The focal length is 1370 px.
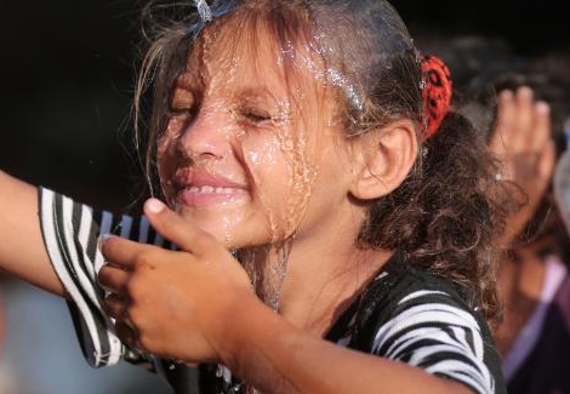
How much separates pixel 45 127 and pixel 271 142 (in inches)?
178

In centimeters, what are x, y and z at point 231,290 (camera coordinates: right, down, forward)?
(-6, 11, 160)

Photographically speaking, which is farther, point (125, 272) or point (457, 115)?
point (457, 115)

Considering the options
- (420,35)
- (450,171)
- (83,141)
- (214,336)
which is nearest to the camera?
(214,336)

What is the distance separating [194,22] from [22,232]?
0.38m

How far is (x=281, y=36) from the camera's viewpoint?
1.77 metres

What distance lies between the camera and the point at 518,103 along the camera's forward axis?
7.79ft

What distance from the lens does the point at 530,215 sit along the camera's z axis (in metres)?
2.38

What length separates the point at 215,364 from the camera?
182 centimetres

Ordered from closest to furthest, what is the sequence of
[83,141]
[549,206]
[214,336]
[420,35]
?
[214,336] < [549,206] < [420,35] < [83,141]

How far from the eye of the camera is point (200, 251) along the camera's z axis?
5.31ft

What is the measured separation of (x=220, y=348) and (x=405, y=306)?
24cm

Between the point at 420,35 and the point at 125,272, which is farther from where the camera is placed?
the point at 420,35

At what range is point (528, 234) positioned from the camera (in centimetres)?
234

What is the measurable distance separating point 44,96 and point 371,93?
14.5ft

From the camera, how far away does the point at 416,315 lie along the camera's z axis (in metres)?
1.65

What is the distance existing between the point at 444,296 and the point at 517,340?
0.77m

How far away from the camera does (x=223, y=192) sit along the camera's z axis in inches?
69.2

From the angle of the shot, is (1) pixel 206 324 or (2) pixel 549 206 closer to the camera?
(1) pixel 206 324

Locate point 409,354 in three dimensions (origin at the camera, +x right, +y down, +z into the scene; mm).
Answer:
(141, 178, 1578)

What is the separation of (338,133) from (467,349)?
35 cm

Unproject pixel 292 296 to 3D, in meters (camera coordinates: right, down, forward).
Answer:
(0.01, 0.13, 1.86)

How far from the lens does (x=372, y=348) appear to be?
5.41 feet
